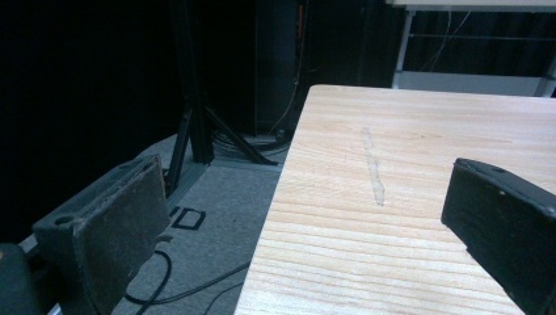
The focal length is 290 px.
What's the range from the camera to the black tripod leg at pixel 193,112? 1.35 m
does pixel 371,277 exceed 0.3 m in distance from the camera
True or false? false
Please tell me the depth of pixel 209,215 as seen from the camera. 1.12 m
